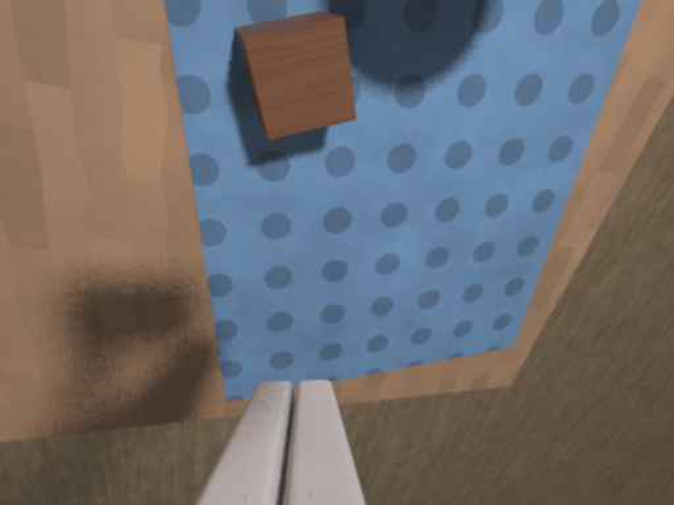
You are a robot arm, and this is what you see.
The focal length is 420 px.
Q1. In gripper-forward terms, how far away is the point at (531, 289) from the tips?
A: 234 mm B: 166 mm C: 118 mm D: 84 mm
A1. A

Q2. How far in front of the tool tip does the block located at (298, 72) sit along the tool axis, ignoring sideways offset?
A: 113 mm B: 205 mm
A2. A

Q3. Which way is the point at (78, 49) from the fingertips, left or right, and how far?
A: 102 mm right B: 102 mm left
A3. B

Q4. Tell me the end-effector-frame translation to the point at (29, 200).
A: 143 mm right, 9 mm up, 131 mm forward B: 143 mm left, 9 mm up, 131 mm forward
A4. B

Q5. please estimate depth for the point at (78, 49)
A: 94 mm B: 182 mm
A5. B

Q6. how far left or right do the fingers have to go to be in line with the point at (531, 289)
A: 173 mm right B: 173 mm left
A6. A

